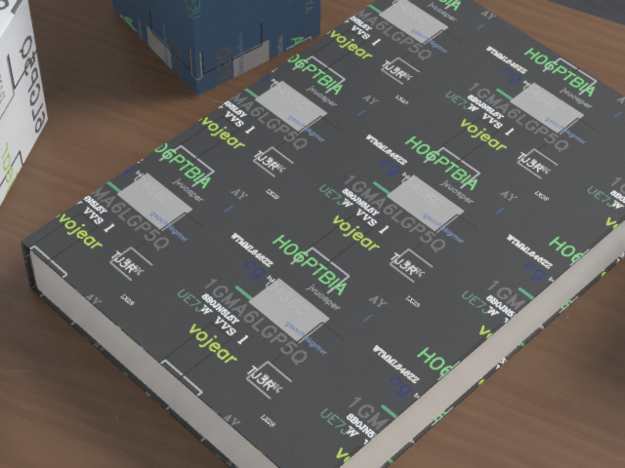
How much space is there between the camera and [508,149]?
0.642 m

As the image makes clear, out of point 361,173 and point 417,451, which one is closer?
point 417,451

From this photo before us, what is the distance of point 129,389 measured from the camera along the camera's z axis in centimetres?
60.1

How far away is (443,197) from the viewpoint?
0.625m

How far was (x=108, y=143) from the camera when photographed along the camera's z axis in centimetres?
68.5

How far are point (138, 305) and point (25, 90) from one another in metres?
0.127

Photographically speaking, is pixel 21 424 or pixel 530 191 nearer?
pixel 21 424

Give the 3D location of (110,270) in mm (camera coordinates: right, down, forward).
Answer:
(-78, 14, 598)

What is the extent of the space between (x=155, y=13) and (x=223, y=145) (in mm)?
92

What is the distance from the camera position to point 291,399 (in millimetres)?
561

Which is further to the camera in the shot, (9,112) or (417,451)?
(9,112)

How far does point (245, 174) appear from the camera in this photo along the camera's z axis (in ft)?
2.073

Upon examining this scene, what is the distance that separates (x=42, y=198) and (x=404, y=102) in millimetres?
161

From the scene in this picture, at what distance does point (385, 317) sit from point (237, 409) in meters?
0.069

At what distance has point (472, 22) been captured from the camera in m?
0.692

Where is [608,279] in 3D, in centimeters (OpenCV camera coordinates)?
(12.2, 1.9, 63.9)

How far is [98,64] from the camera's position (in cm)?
71.7

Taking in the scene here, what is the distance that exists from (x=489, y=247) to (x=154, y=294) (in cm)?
13.2

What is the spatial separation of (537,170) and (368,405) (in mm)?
137

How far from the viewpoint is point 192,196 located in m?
0.624

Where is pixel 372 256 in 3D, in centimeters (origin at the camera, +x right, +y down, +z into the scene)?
(2.3, 0.9, 60.4)
